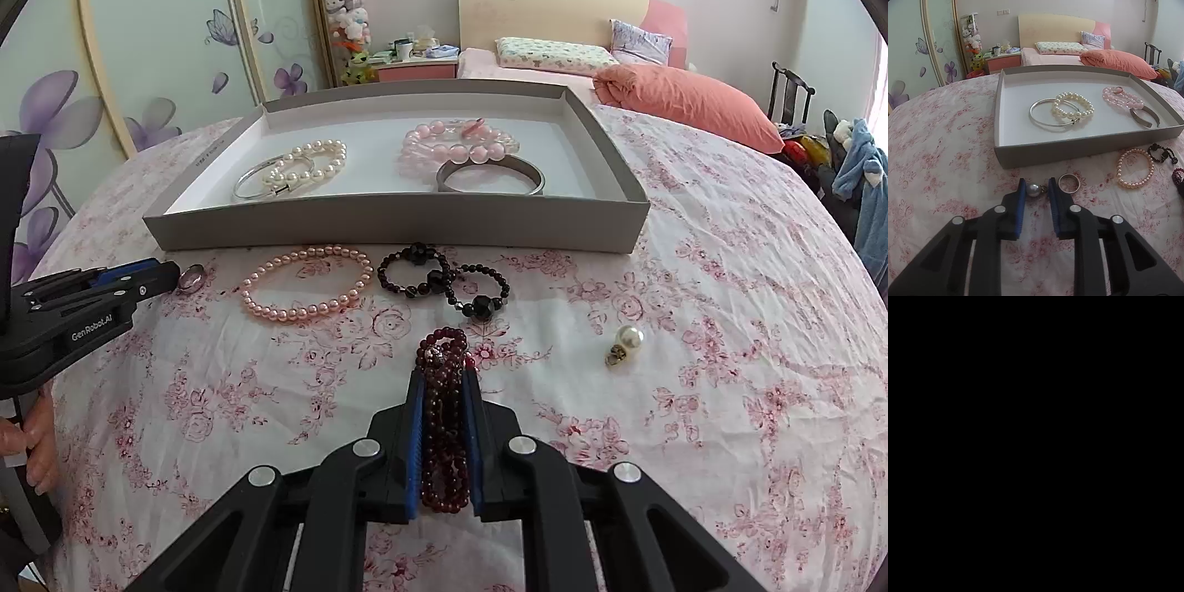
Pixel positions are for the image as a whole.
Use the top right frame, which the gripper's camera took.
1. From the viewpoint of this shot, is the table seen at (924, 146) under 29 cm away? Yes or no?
yes
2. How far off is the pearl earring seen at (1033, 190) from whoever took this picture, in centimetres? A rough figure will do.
approx. 12 cm
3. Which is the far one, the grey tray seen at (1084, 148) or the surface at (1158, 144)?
the surface at (1158, 144)
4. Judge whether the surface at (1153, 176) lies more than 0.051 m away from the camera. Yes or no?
yes
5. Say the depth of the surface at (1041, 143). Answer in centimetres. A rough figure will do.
approx. 12 cm
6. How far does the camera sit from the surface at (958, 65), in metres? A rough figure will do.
approx. 1.48 m
